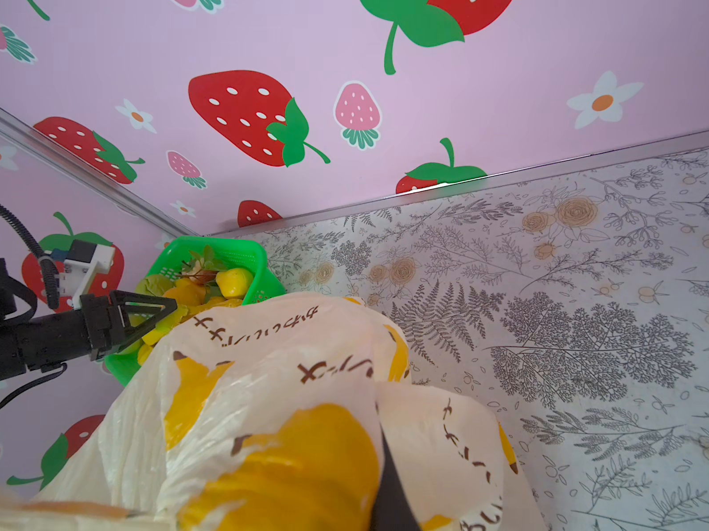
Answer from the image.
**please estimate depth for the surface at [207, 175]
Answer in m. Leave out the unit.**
0.618

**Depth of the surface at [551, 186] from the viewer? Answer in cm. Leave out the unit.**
36.3

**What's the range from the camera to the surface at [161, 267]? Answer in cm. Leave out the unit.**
65.7

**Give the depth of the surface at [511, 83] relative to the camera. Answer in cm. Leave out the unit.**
32.6

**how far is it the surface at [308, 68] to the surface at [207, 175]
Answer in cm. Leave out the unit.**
35.1

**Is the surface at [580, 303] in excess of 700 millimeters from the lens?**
No

